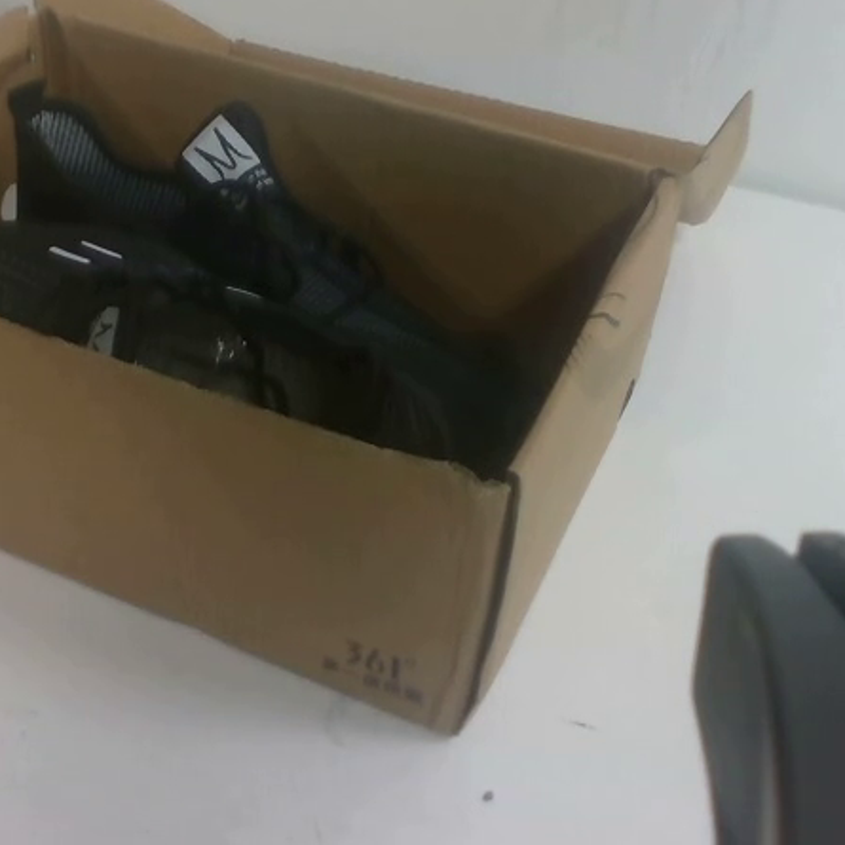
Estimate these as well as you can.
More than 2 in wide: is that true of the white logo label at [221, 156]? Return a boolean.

False

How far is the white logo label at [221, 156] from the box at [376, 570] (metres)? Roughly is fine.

0.21

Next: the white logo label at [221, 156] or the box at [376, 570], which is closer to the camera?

box

